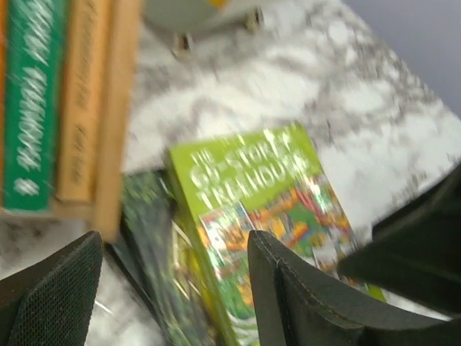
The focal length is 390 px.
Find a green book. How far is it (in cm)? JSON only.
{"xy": [36, 27], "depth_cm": 17.0}
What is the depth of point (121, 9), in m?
0.172
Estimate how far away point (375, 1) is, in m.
0.619
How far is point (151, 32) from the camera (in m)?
0.449
